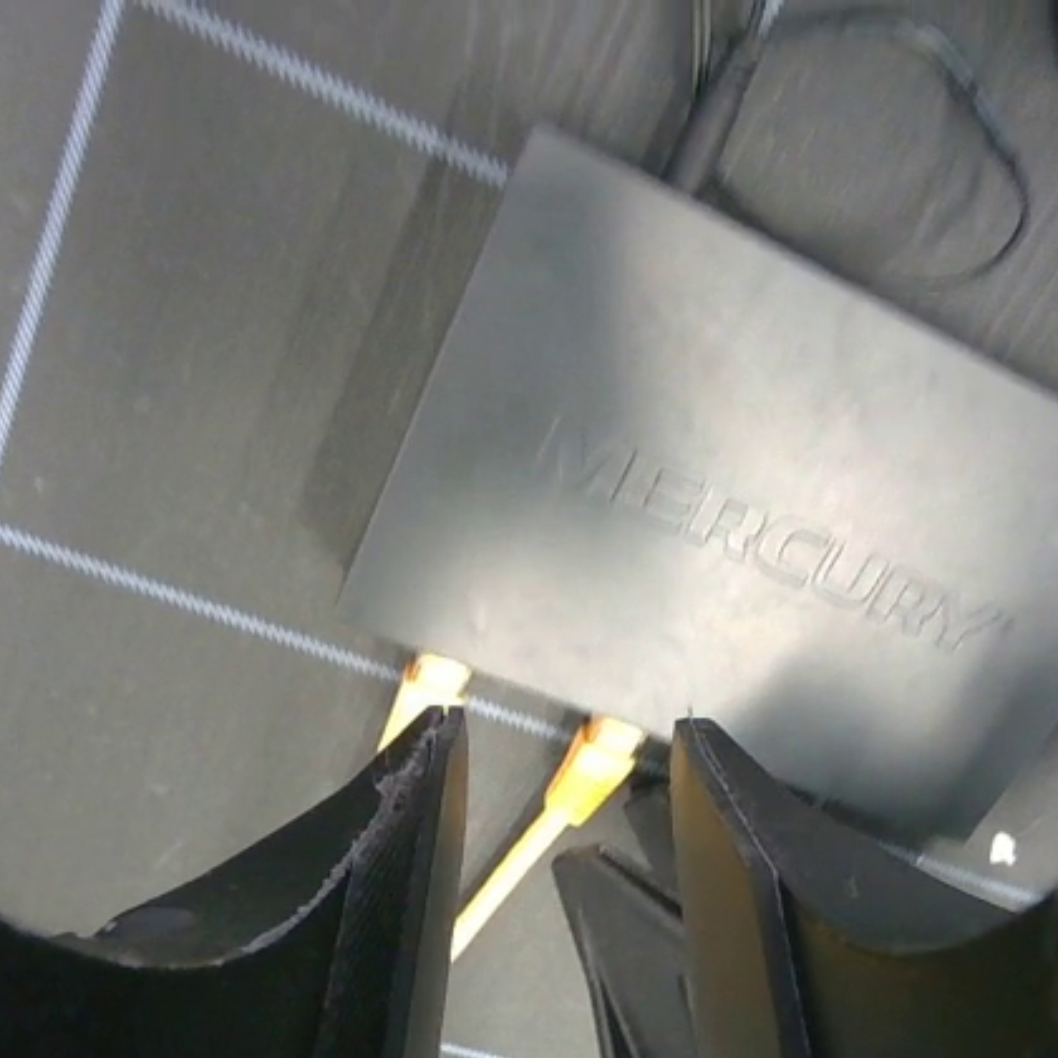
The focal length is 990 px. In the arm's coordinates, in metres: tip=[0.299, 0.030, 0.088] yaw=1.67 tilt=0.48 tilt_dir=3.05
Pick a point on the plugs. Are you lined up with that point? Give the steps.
Plugs: pixel (600, 756)
Where the gripper would land: (543, 599)
Error right in the picture ≈ 0.014 m
Error up in the picture ≈ -0.044 m
Picture right, in the arm's axes = (cos(yaw), sin(yaw)) = (cos(1.67), sin(1.67)) = (-0.099, 0.995)
Picture up, in the arm's axes = (-sin(yaw), cos(yaw)) = (-0.995, -0.099)
Move = error right · picture right + error up · picture up = 0.014 · (-0.099, 0.995) + (-0.044) · (-0.995, -0.099) = (0.042, 0.018) m
New position = tip + move = (0.299, 0.030) + (0.042, 0.018) = (0.341, 0.048) m
Distance to move = √(0.042² + 0.018²) = 0.046 m
Lined up (within 0.02 m)? 0.046 ≥ 0.02, so no
